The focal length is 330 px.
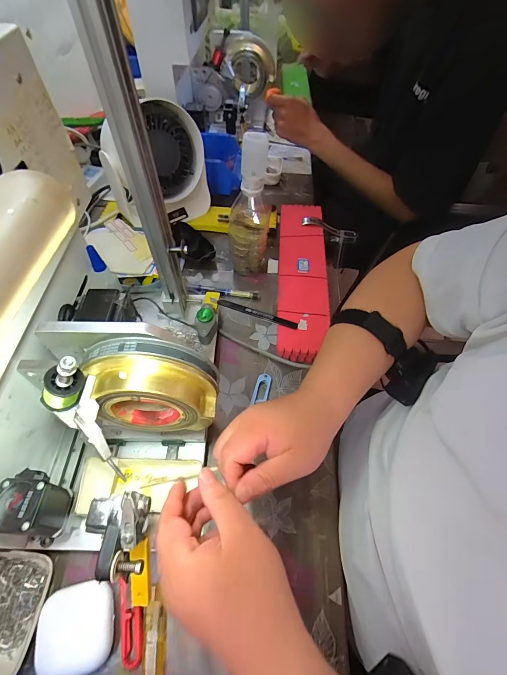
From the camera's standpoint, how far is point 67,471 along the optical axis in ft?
1.246

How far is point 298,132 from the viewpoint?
0.664 meters

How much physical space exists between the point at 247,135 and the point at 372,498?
0.446m

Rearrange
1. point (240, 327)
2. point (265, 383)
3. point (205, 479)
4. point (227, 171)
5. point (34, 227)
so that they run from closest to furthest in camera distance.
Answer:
1. point (34, 227)
2. point (205, 479)
3. point (265, 383)
4. point (240, 327)
5. point (227, 171)

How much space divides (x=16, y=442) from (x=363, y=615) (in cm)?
37.4

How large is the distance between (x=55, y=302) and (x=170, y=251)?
16.7 centimetres

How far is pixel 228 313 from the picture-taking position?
0.532 meters

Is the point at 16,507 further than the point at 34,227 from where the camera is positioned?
Yes

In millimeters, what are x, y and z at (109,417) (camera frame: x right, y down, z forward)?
(-131, 73, 300)

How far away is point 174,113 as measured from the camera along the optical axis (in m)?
0.531

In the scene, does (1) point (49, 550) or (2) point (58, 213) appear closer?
(2) point (58, 213)

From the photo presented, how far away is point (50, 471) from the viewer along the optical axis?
37.8cm

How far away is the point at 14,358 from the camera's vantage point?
31.9 cm

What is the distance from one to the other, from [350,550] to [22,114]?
1.675 feet

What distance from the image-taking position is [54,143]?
1.044ft

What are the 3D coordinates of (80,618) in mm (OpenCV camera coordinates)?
(-162, 264, 309)

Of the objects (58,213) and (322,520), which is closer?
(58,213)

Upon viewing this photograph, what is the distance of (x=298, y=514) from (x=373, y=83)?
105.9cm

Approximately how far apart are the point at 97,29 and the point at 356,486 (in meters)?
0.467

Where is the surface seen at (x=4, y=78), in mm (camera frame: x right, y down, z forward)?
(-193, -202, 255)

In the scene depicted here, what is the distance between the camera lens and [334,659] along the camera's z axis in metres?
0.311

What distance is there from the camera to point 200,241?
1.943ft

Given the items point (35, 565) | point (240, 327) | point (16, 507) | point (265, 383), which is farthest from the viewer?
point (240, 327)
